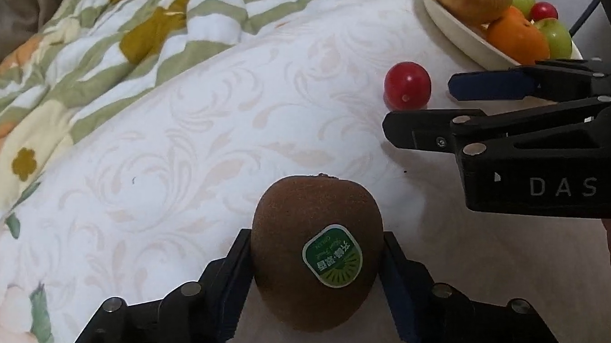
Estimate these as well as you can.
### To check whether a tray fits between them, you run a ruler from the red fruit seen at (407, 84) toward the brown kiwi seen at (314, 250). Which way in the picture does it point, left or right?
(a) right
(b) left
b

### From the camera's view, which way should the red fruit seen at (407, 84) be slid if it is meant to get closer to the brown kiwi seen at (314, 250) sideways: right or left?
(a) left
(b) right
a

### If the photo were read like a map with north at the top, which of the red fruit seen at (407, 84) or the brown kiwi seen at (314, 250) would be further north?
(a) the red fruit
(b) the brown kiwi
a

